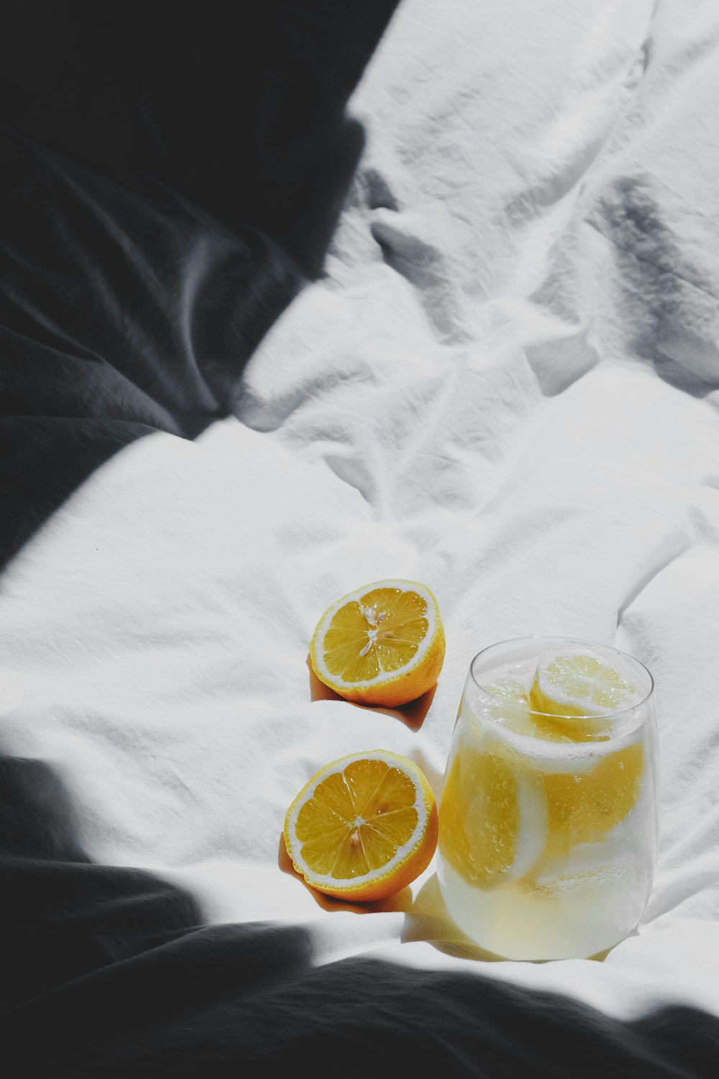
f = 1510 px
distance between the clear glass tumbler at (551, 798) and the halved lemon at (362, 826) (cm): 10.2
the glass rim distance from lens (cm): 59.3
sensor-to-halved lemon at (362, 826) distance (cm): 61.0
